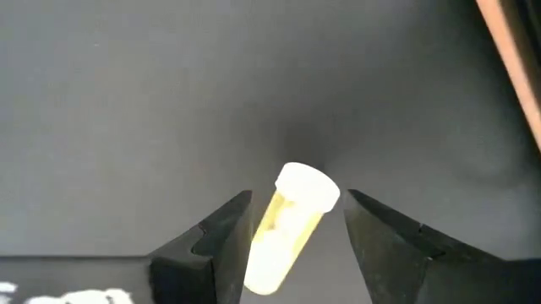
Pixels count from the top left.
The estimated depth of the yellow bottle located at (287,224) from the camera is 0.115 m.
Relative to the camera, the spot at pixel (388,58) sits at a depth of 0.118 m.
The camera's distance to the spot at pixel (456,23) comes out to 0.111 m.
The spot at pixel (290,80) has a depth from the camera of 0.124 m.
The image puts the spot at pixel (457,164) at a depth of 0.131 m.
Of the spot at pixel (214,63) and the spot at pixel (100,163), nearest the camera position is the spot at pixel (214,63).
